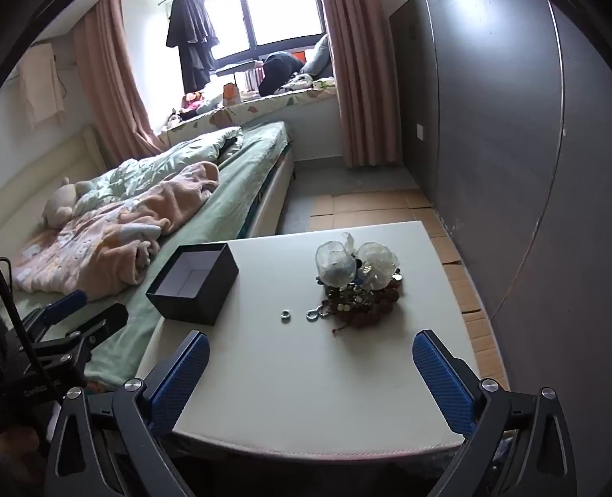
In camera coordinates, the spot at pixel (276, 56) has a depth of 158.9 centimeters.
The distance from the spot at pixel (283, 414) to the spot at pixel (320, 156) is 183.8 centimeters.
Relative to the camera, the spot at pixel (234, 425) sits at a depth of 20.2 centimeters.
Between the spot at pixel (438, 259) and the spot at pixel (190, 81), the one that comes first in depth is the spot at pixel (438, 259).
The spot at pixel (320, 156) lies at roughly 181.6 centimeters from the camera.
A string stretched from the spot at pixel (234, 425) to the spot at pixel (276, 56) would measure 228.6 centimeters.
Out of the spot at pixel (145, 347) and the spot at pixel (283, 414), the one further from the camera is the spot at pixel (145, 347).
